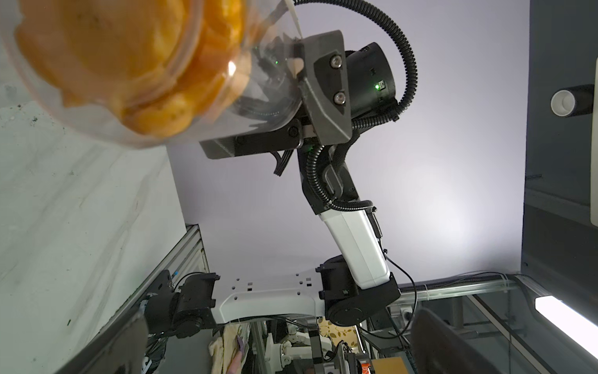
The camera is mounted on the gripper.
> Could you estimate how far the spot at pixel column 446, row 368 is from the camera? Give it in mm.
83
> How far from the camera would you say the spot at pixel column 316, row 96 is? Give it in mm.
147
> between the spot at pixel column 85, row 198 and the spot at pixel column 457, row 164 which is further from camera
spot at pixel column 457, row 164
